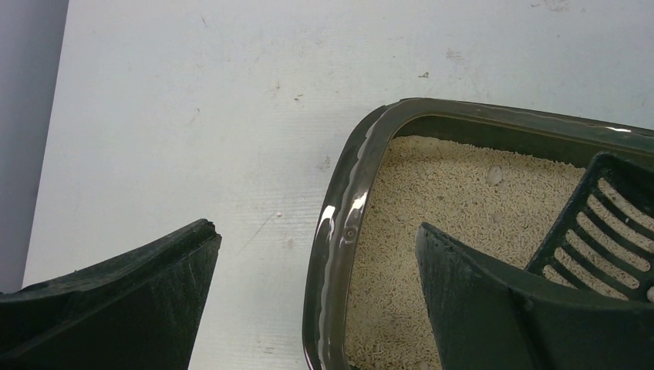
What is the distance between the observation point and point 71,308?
66 mm

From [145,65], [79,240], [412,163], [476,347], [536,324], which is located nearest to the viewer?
[536,324]

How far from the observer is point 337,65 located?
0.37 metres

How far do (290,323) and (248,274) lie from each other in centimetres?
6.4

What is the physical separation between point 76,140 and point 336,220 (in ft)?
1.18

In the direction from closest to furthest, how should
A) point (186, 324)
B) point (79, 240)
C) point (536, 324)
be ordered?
point (536, 324) → point (186, 324) → point (79, 240)

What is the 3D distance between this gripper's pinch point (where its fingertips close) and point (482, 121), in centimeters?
16.3

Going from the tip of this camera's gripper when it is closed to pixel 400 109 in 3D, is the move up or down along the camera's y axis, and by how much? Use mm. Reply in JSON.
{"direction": "up", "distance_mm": 73}

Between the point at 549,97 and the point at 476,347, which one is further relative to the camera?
the point at 549,97

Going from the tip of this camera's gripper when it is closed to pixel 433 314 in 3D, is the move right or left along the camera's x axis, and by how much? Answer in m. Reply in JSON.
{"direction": "right", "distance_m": 0.045}

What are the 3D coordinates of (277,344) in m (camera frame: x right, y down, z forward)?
(-0.046, 0.151, 0.323)

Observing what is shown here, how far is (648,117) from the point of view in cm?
31.8

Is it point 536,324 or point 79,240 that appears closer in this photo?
point 536,324

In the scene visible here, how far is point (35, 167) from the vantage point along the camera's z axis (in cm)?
40.3

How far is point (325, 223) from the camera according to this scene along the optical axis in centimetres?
23.3

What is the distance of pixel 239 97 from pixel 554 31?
0.35m

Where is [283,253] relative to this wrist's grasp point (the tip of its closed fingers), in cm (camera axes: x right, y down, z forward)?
(-3.7, 4.8, 19.0)

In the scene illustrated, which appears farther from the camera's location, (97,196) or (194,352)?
(97,196)

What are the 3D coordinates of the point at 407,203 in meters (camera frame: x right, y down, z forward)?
(0.080, 0.014, 0.323)

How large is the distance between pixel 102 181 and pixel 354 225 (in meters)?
0.32

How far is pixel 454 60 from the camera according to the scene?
355 mm

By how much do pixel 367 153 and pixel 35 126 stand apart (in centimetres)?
43.7

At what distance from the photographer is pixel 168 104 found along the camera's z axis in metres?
0.39

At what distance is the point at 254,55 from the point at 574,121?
322 millimetres

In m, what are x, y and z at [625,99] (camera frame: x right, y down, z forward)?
(0.296, -0.089, 0.324)

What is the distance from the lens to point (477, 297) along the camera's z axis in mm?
85

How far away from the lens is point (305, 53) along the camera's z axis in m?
0.38
